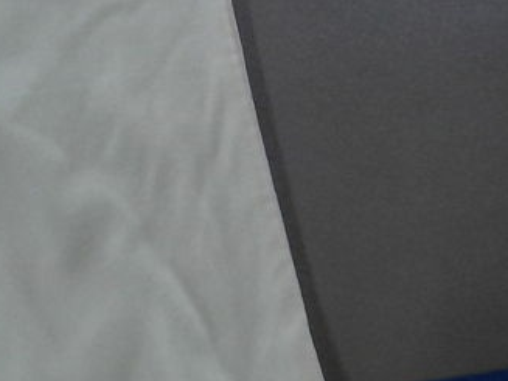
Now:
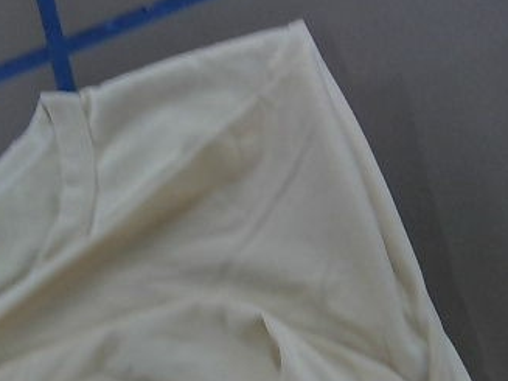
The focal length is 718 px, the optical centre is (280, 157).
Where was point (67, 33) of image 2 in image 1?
out of view
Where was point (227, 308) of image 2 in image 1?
out of view
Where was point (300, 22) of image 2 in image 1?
out of view
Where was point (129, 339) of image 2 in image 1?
out of view
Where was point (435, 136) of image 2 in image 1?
out of view
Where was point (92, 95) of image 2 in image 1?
out of view
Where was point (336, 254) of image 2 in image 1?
out of view
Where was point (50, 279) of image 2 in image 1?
out of view
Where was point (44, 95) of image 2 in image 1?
out of view
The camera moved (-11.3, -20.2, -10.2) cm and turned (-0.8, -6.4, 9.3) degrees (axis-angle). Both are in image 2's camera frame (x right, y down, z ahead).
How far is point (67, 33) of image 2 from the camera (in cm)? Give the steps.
Same point in image 1: out of view, so can't triangulate
Depth by eye ≈ 38.7 cm
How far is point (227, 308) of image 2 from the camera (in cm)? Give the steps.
Same point in image 1: out of view, so can't triangulate
Depth by eye ≈ 33.4 cm
